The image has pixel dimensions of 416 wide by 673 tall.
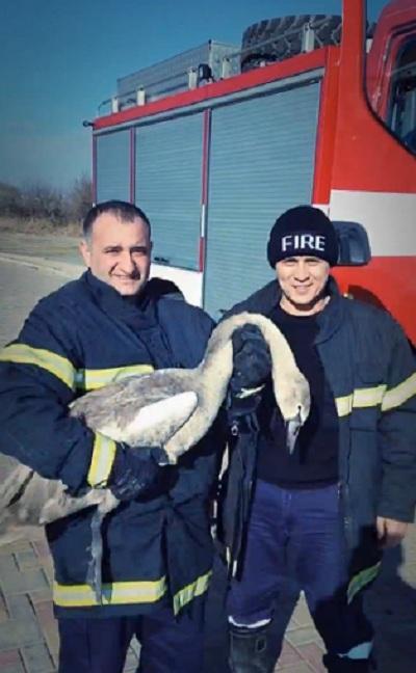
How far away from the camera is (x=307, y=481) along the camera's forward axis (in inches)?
88.2

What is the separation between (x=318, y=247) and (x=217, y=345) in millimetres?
570

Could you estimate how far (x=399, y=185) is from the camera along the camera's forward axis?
4.00 m

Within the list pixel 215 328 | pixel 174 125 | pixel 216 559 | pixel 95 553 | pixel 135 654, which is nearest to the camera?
pixel 95 553

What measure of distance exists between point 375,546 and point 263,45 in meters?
4.50

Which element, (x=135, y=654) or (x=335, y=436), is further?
(x=135, y=654)

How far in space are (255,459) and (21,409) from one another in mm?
949

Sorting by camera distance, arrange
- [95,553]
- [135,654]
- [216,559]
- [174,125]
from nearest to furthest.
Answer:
[95,553] → [135,654] → [216,559] → [174,125]

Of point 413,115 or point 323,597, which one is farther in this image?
point 413,115

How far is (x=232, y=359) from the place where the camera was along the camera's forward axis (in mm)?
1928

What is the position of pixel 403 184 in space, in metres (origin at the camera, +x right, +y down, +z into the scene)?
(1.26, -0.98, 4.01)

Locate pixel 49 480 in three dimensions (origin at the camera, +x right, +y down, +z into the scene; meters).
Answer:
(-0.46, 0.42, 1.79)

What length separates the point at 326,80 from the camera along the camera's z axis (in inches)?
165

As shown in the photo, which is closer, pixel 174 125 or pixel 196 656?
pixel 196 656

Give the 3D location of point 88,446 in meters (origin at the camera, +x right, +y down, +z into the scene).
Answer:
(-0.31, 0.29, 1.62)

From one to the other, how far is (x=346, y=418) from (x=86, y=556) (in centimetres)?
99

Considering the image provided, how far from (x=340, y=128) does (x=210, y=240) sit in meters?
2.31

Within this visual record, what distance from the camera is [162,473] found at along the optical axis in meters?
1.86

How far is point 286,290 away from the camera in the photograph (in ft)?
7.43

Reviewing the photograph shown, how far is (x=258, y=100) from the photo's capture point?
5164 mm

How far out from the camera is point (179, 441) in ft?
5.86

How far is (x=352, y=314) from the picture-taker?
7.29ft

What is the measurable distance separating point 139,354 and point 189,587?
0.76 m
